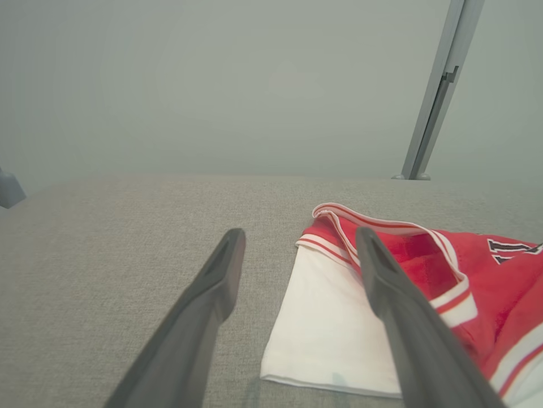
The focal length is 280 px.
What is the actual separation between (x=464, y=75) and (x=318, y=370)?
0.71 metres

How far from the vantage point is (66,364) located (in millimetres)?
177

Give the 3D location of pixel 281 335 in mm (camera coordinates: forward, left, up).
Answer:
(183, -7, -89)

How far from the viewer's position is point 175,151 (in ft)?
2.25

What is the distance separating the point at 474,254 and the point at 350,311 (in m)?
0.12

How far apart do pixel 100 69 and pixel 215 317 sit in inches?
26.59

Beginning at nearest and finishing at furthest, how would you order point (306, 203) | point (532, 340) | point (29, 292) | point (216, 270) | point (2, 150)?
point (216, 270) < point (532, 340) < point (29, 292) < point (306, 203) < point (2, 150)

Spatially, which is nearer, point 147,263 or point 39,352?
point 39,352

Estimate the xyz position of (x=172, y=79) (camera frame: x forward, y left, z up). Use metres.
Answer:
(0.601, 0.200, 0.255)

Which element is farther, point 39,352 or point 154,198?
point 154,198

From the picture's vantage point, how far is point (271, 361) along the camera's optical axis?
169 mm

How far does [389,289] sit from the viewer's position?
7.3cm

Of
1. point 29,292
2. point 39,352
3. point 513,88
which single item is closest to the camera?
point 39,352

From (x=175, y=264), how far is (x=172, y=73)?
0.49 meters

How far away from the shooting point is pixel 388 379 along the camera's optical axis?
6.10 inches

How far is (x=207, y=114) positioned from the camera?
0.64 meters

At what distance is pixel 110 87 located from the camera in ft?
2.00

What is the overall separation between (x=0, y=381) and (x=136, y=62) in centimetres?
57.5

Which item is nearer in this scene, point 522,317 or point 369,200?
point 522,317

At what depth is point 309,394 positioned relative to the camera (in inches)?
6.05

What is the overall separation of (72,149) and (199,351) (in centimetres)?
76.9

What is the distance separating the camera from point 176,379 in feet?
0.19

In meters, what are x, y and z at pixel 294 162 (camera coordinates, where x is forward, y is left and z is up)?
(0.701, -0.059, 0.102)
